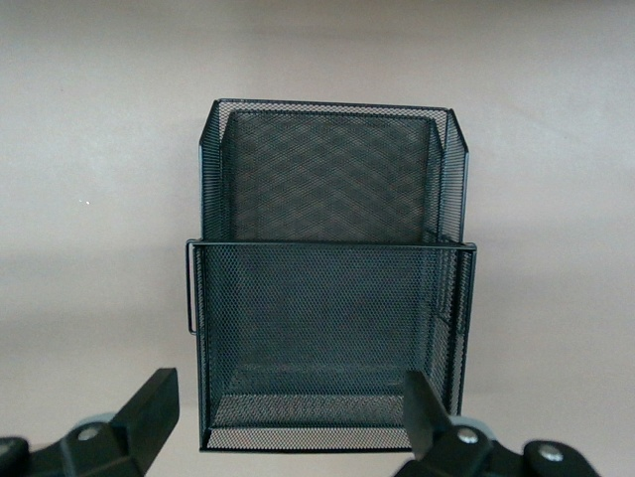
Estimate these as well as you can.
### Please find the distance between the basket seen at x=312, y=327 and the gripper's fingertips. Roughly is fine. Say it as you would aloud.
thirty-three centimetres

